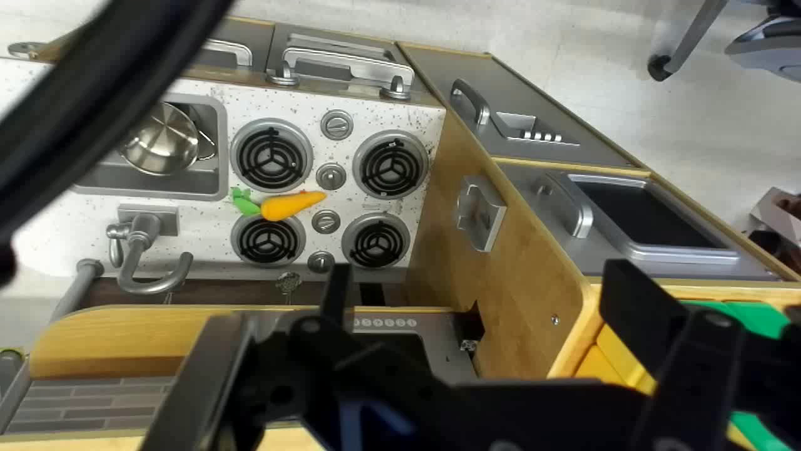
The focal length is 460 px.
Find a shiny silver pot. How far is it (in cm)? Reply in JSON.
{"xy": [161, 141], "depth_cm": 73.6}
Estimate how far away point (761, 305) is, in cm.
43.3
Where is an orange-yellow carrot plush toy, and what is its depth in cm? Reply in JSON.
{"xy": [292, 205], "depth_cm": 79.7}
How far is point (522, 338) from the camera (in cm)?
48.1
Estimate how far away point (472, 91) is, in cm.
74.9
